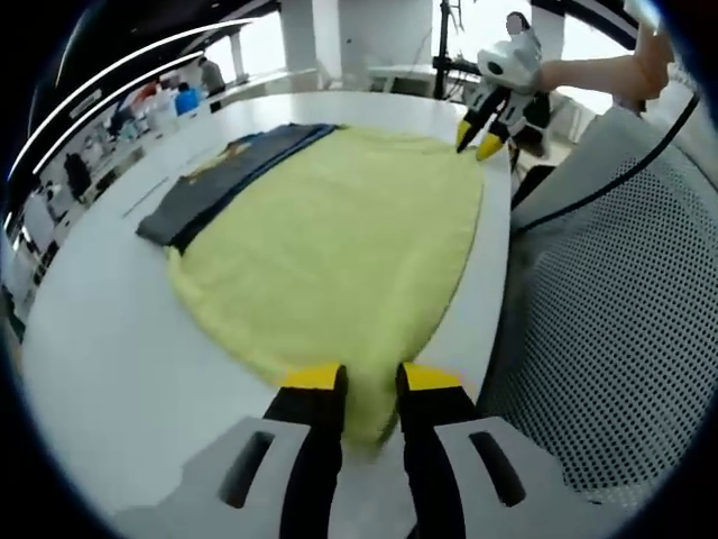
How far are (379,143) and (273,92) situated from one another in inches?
115.08

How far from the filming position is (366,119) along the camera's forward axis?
39.2 cm

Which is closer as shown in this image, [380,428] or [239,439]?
[239,439]

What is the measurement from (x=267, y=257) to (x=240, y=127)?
0.498m

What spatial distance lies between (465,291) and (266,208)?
0.192 metres

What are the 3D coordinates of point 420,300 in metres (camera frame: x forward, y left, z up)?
(0.147, -0.032, -0.023)

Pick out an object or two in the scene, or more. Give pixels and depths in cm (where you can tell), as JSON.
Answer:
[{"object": "dark folded garment", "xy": [224, 174], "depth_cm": 27.0}, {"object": "white table", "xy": [112, 358]}, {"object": "yellow garment", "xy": [337, 248], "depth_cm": 17.6}]

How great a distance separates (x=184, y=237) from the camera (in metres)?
0.190

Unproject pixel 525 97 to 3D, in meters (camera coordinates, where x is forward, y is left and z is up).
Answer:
(0.208, -0.210, 0.225)

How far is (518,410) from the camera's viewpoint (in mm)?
93

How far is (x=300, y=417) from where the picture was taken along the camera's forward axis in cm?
6.7

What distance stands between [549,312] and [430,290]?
0.263 feet

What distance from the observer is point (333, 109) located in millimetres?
462

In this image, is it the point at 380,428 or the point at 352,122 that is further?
the point at 352,122

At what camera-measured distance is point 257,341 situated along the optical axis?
0.129 m

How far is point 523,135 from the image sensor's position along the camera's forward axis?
3.943ft

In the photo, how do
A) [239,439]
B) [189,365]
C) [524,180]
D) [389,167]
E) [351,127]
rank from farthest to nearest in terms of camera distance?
[524,180], [351,127], [389,167], [189,365], [239,439]

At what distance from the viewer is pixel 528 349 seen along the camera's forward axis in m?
0.111
